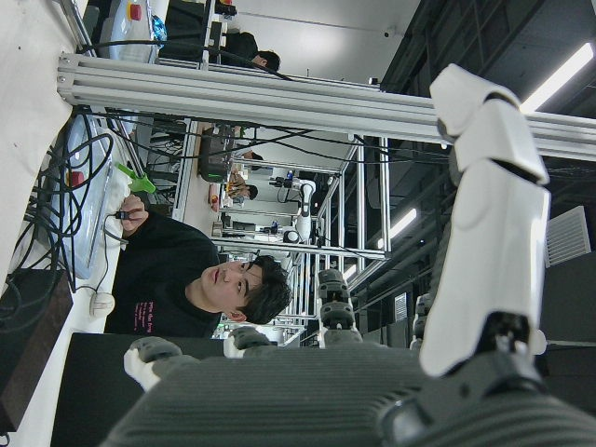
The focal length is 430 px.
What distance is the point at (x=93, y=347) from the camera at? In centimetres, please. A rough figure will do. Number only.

66

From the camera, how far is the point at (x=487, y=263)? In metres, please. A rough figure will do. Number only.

0.09

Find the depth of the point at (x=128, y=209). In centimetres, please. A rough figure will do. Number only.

116

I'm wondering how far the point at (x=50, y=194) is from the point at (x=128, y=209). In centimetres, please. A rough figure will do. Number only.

52

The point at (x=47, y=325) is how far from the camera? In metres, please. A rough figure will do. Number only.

0.63

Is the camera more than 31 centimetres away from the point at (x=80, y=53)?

Yep

